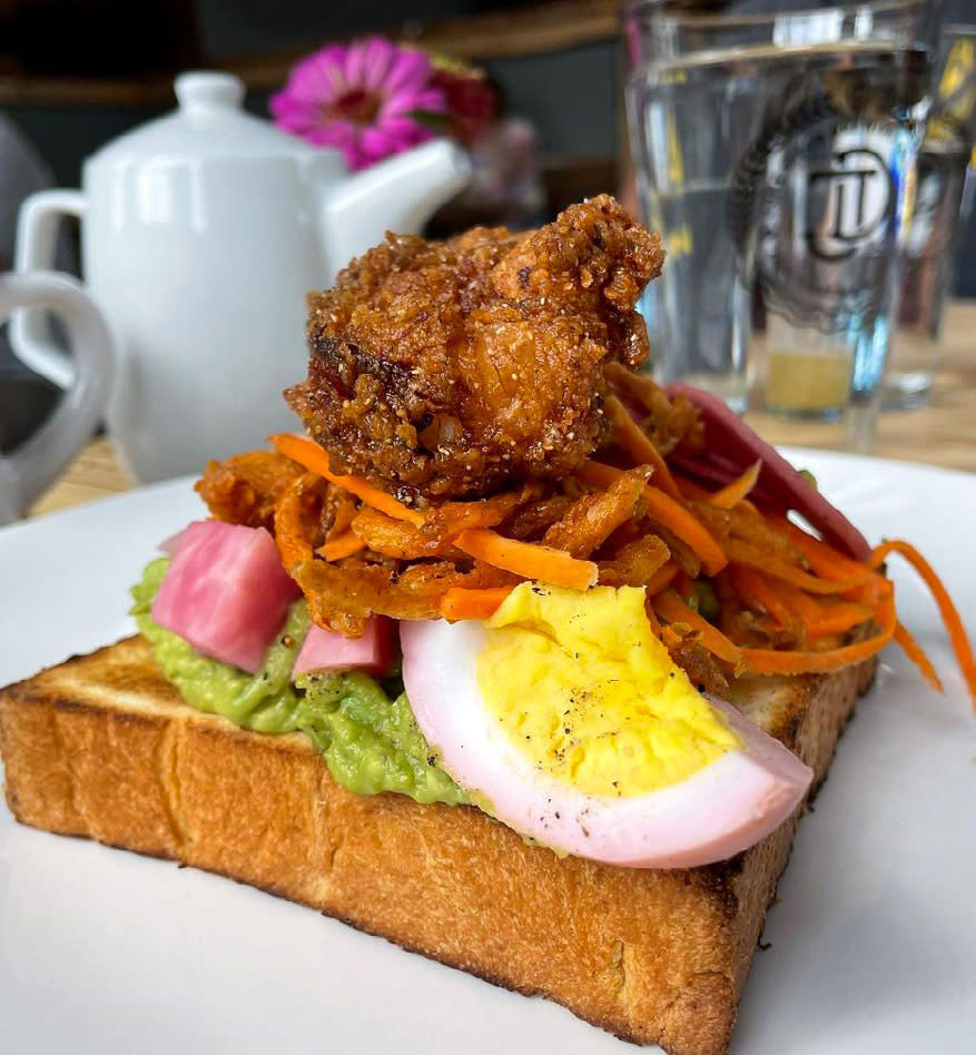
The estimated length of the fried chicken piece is 6.1cm.
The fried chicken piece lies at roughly 23.1cm from the camera.
